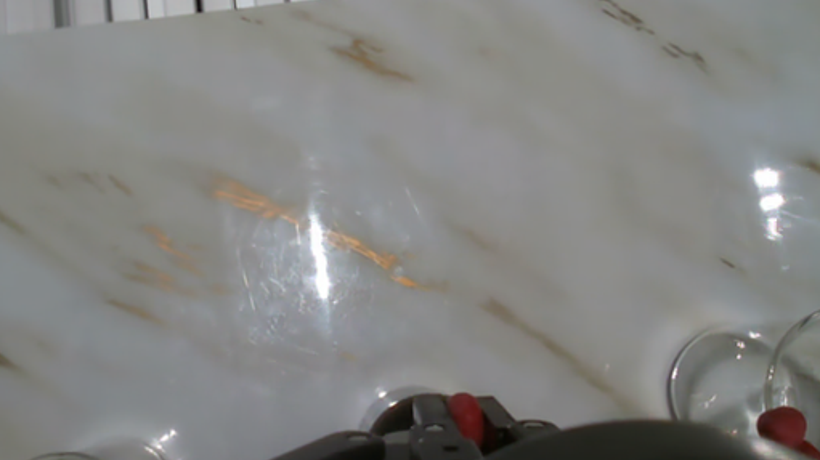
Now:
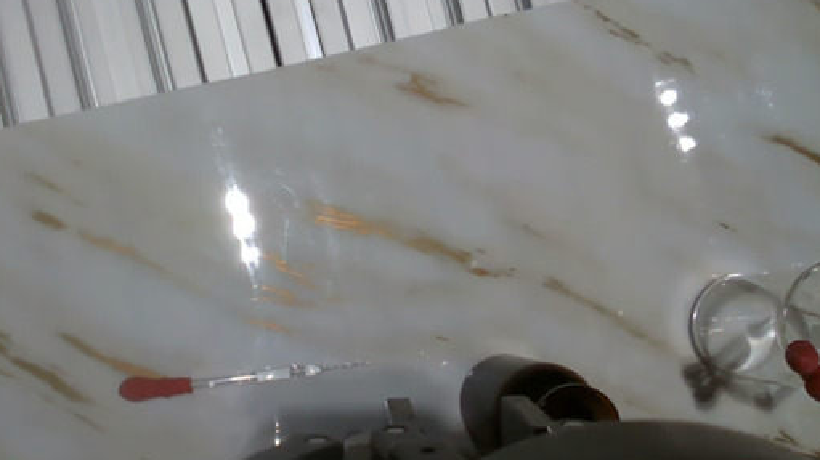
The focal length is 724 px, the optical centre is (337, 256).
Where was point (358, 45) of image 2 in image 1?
out of view
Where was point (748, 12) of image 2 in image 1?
[786, 6]
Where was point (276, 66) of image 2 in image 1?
[195, 12]
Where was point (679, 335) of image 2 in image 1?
[653, 395]
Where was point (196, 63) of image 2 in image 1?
[103, 0]
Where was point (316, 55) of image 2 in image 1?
[244, 4]
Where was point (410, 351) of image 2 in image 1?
[303, 367]
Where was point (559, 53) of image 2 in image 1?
[537, 32]
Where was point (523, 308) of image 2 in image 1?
[454, 333]
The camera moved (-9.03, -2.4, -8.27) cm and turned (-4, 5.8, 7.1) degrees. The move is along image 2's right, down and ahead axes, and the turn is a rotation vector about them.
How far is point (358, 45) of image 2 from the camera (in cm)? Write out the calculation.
In image 1: out of view, so can't triangulate
Depth ≈ 44.6 cm
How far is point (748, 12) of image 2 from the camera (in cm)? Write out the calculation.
In image 1: (786, 6)
Lens distortion: small
Without the rotation = (786, 6) rotated by (4, -5.8, -7.1) degrees = (666, -85)
Shift in y = -85 - 12 = -97 px
Pixels from centre = -85 - 256 = -341 px
Depth = (focal length · move down - pixels from centre · move ahead) / shift = (724 · (-2.4) - (-341) · (-8.27)) / (-97) = (-1737.6 - 2820.07) / (-97) = -4557.67 / (-97) = 47.0 cm
